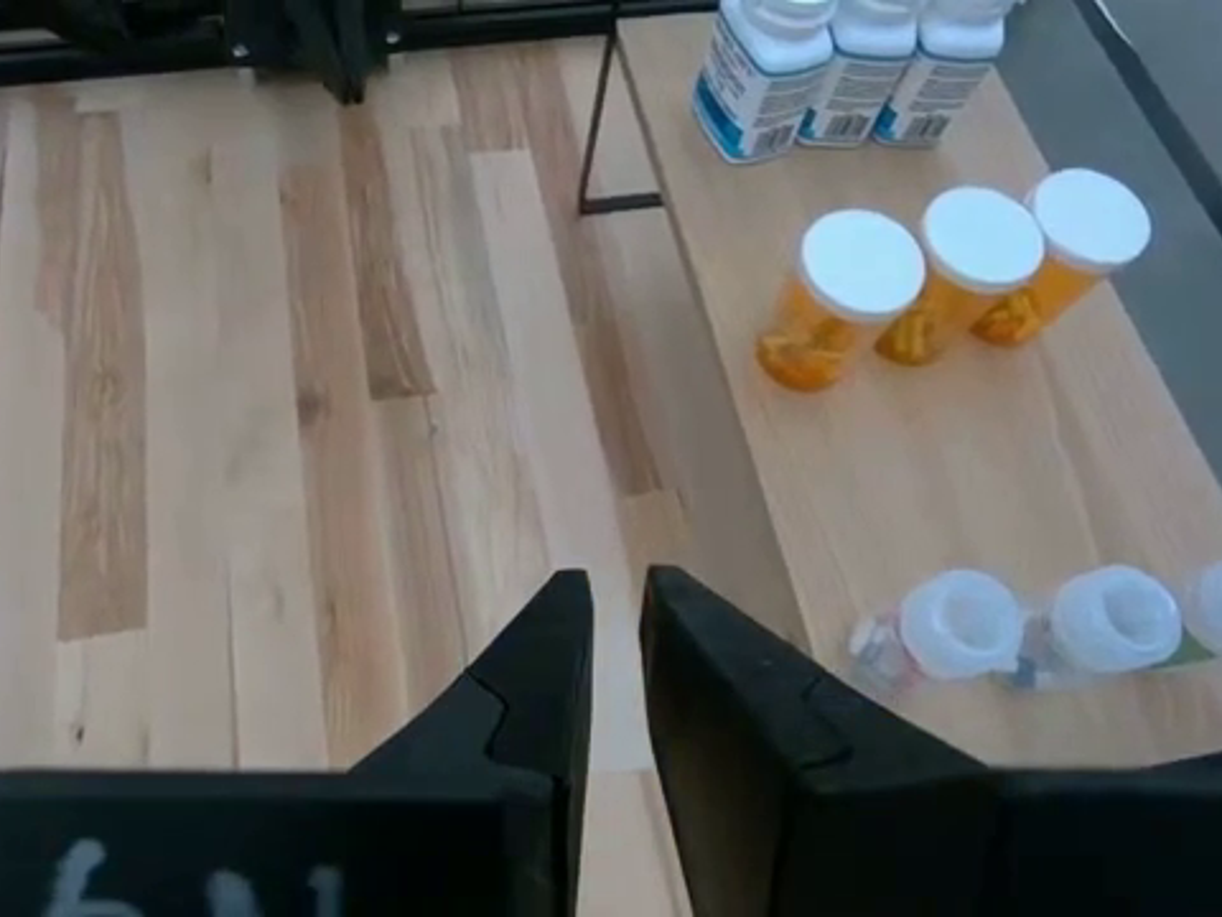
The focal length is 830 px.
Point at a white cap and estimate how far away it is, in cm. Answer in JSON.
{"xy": [861, 263], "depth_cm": 30.0}
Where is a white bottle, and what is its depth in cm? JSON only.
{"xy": [765, 62], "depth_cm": 35.7}
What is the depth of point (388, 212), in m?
0.559
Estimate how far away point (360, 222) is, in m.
0.555
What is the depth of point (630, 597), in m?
0.465
